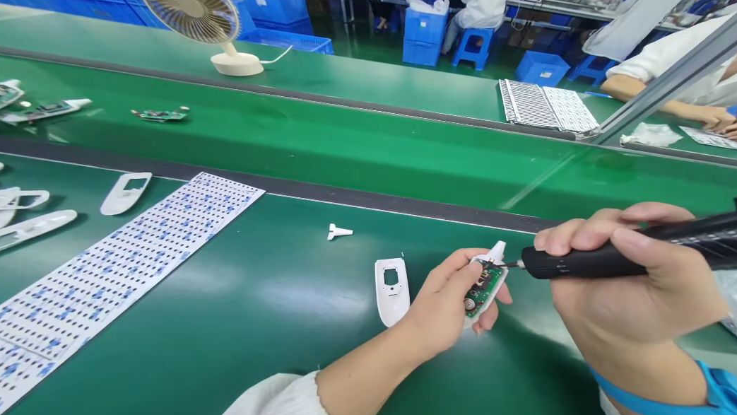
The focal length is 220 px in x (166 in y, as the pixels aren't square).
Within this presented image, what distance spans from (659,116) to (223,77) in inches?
51.59

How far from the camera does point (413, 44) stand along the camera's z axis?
6.587 feet

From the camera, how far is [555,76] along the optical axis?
5.763 ft

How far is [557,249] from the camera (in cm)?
13.2

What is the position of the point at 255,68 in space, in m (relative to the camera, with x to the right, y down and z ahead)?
(-0.291, -0.488, 0.628)

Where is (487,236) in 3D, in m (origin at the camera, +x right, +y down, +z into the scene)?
(0.181, 0.060, 0.309)

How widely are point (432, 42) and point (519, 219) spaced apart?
2.832 meters

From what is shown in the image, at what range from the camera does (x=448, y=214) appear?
326 mm

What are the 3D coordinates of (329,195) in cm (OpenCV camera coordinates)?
(-5.7, -2.6, 36.7)

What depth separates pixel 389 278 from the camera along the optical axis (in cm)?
29.1

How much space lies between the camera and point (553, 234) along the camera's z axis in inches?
5.55

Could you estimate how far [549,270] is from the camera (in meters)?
0.144

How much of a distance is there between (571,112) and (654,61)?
351 mm

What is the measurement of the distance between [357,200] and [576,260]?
28.5 centimetres

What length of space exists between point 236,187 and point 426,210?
0.981ft

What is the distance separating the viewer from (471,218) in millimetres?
320

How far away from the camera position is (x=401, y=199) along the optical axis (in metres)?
0.350
